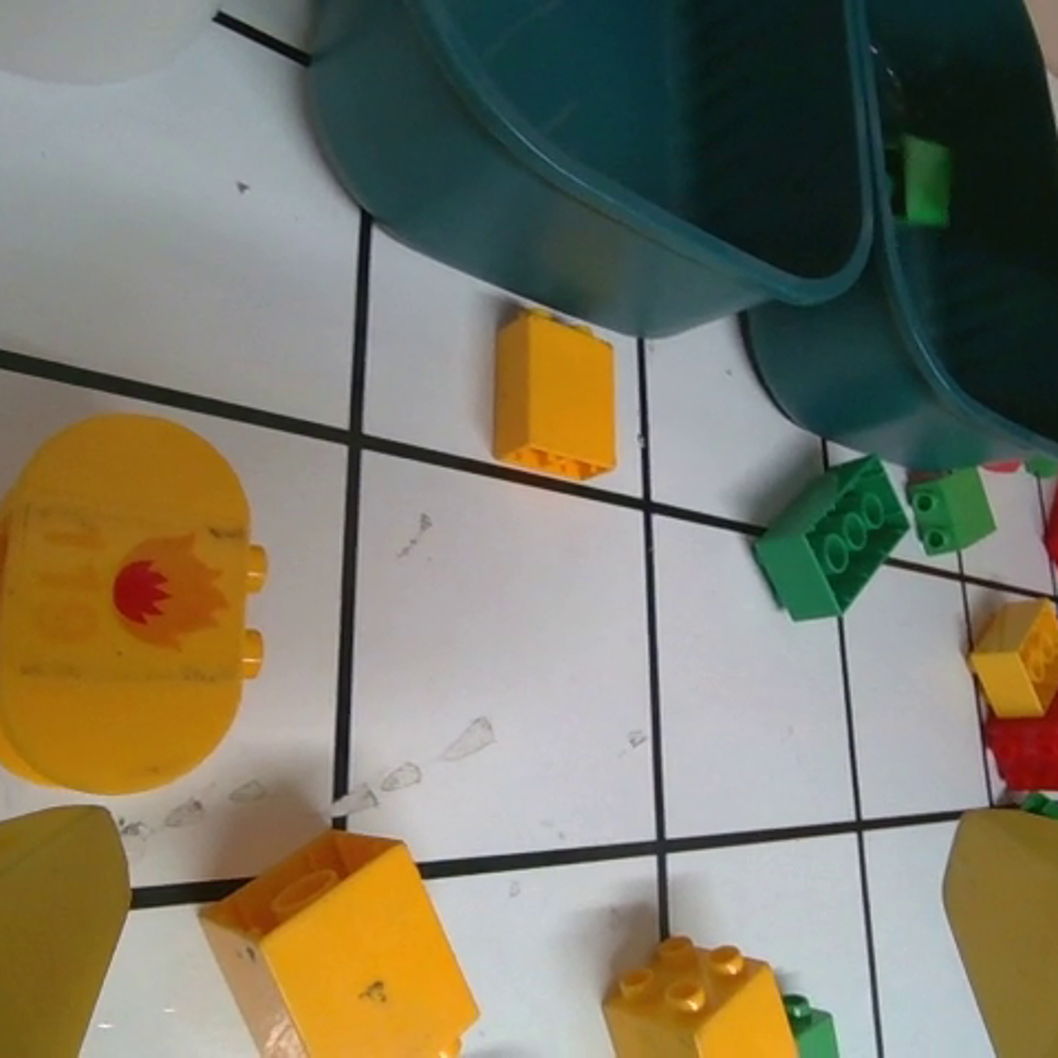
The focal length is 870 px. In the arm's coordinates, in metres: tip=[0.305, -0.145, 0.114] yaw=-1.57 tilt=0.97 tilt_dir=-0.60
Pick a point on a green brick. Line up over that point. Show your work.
Green brick: pixel (951, 505)
Where the gripper would land: (197, 823)
Error right in the image ≈ 0.291 m
Error up in the image ≈ 0.122 m
Image right, in the arm's axes = (cos(yaw), sin(yaw)) = (cos(-1.57), sin(-1.57)) = (0.001, -1.000)
Image up, in the arm's axes = (-sin(yaw), cos(yaw)) = (1.000, 0.001)
Move = error right * image right + error up * image up = 0.291 * (0.001, -1.000) + 0.122 * (1.000, 0.001) = (0.122, -0.291) m
New position = tip + move = (0.305, -0.145) + (0.122, -0.291) = (0.427, -0.436) m
Length of the move = sqrt(0.122^2 + (-0.291)^2) = 0.316 m
Lined up already (within 0.02 m)? 0.316 >= 0.02, so no
